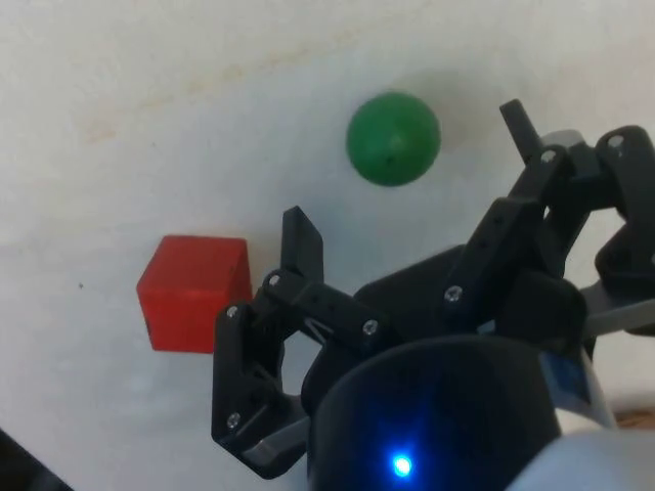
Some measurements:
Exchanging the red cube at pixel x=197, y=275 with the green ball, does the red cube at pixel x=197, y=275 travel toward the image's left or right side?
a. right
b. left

a

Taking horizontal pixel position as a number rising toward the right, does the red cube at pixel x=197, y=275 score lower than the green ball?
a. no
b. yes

b

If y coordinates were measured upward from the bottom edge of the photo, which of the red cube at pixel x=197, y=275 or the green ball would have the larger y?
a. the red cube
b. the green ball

b

